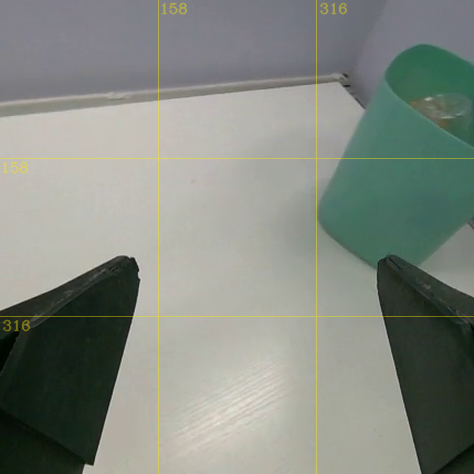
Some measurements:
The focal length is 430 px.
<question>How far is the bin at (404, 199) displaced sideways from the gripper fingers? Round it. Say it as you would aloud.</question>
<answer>seventeen centimetres right</answer>
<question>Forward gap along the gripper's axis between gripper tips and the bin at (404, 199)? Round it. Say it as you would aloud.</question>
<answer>twenty-eight centimetres</answer>
